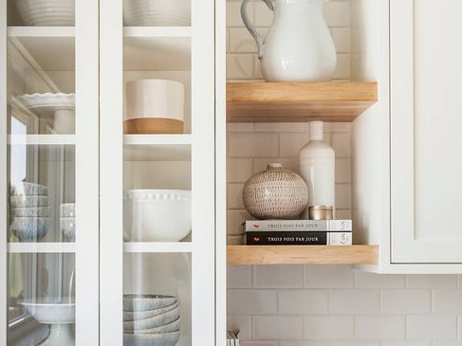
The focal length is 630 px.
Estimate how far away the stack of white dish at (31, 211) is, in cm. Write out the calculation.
Edges: (29, 181), (28, 241)
Actual size ~ 16.1 cm
Size in pixels = sqrt((29 - 28)**2 + (241 - 181)**2) = 60 px
Depth = focal length * actual size / size in pixels = 630 * 16.1 / 60 = 169.1 cm
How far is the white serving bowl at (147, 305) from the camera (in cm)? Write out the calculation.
Edges: (123, 304), (178, 304)
Actual size ~ 14.7 cm
Size in pixels = 178 - 123 = 55 px
Depth = focal length * actual size / size in pixels = 630 * 14.7 / 55 = 168.4 cm
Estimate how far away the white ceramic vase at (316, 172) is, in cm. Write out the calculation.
Edges: (317, 121), (316, 206)
Actual size ~ 25.4 cm
Size in pixels = sqrt((317 - 316)**2 + (206 - 121)**2) = 85 px
Depth = focal length * actual size / size in pixels = 630 * 25.4 / 85 = 188.3 cm
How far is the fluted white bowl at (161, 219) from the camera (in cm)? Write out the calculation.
Edges: (124, 215), (191, 215)
Actual size ~ 17.8 cm
Size in pixels = 191 - 124 = 67 px
Depth = focal length * actual size / size in pixels = 630 * 17.8 / 67 = 167.4 cm
